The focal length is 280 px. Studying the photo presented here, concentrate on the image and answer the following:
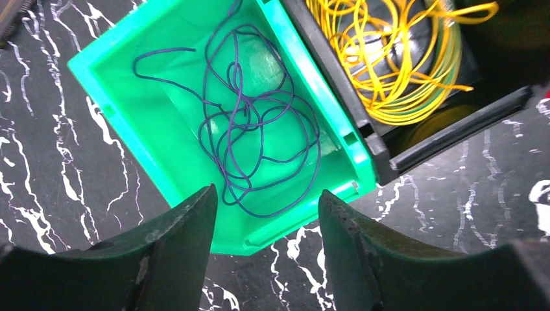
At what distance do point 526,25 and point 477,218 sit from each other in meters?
0.159

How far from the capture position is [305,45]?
0.152 meters

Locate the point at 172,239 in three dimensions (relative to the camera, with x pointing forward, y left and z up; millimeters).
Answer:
(83, 29, -24)

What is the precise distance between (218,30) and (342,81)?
121 millimetres

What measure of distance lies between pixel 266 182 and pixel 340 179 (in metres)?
0.069

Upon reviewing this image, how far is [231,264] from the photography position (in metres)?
0.277

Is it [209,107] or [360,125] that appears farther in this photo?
[209,107]

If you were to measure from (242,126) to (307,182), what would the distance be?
0.231ft

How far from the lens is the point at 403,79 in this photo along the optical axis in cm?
19.9

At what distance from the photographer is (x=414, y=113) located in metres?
0.199

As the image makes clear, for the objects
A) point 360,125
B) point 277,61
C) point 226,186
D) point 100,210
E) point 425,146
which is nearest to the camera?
point 360,125

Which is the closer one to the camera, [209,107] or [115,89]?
[115,89]

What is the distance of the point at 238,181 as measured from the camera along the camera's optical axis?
0.814 ft

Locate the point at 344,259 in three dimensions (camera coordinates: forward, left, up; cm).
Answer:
(9.5, -2.5, -3.5)

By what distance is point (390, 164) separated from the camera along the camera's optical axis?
18.3cm

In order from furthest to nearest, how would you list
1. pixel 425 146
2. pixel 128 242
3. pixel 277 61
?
pixel 277 61
pixel 425 146
pixel 128 242

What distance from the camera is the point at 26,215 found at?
0.285 meters

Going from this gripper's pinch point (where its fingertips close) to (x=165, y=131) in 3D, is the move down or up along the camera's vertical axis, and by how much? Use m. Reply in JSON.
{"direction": "up", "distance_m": 0.037}

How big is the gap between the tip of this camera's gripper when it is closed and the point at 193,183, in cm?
7.1

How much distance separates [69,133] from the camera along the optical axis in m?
0.258

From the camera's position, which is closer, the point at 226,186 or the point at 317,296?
the point at 226,186

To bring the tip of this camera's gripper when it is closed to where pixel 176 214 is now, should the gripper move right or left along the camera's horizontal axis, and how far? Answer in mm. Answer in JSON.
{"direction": "left", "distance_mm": 32}

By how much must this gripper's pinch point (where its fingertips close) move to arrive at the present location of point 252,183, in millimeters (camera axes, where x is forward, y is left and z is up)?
(97, 13, -4)

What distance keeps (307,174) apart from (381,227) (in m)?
0.149

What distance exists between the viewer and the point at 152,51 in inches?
7.32

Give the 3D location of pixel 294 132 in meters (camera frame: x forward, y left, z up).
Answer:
(0.235, -0.021, 0.021)

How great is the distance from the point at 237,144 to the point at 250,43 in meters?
0.083
